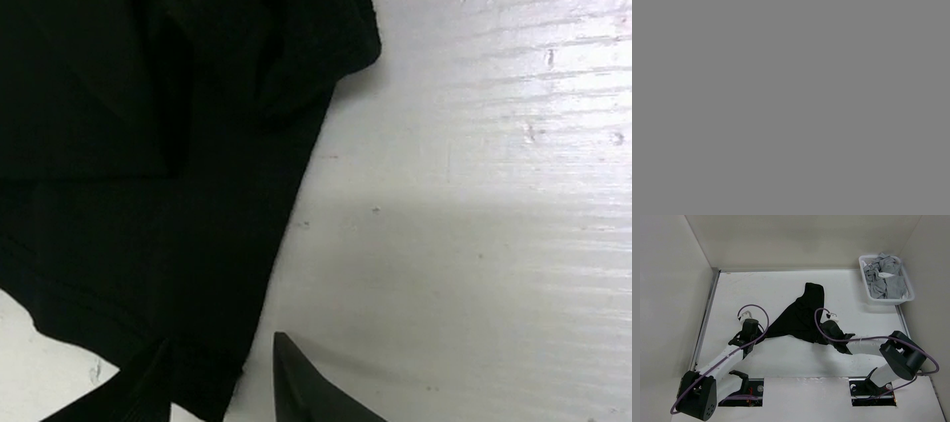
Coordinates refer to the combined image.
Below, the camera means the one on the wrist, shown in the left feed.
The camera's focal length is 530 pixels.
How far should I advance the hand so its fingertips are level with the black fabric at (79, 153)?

Something like 52 millimeters.

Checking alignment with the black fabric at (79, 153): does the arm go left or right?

It's left for the black fabric at (79, 153).

